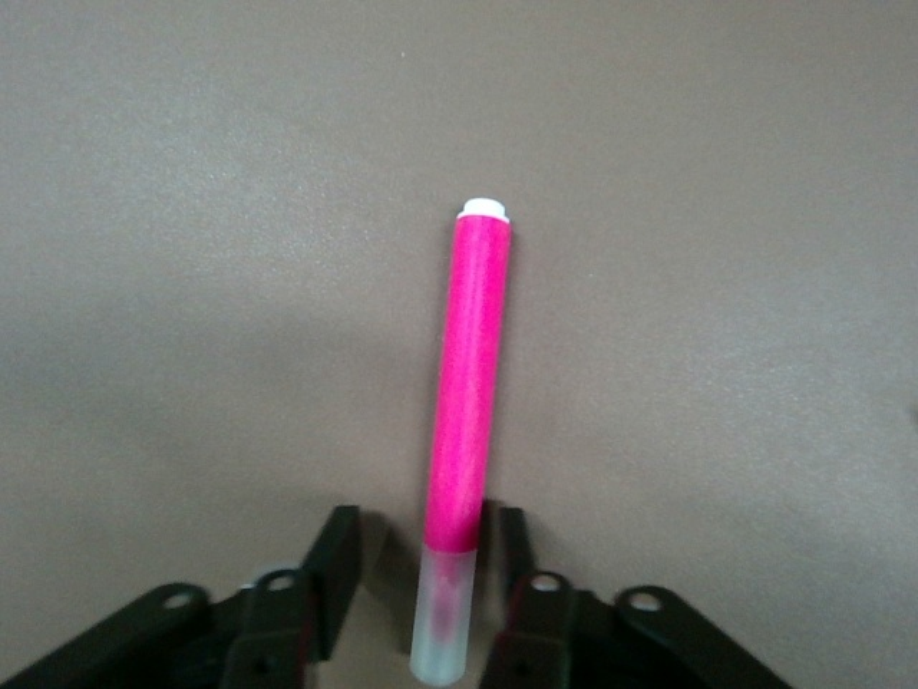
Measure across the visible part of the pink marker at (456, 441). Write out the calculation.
Physical span ≈ 1.6 cm
Opposite edges: (433, 439), (488, 445)
Span in the image = √((488 - 433)² + (445 - 439)²) = 55 px
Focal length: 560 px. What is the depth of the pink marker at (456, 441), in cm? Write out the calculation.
Depth = focal length × physical span / span in the image = 560 × 1.6 / 55 = 16.3 cm
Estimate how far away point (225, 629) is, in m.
0.11
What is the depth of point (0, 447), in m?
0.17
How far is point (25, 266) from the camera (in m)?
0.18
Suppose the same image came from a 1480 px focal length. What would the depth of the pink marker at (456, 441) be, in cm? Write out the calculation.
Depth = focal length × physical span / span in the image = 1480 × 1.6 / 55 = 43.1 cm
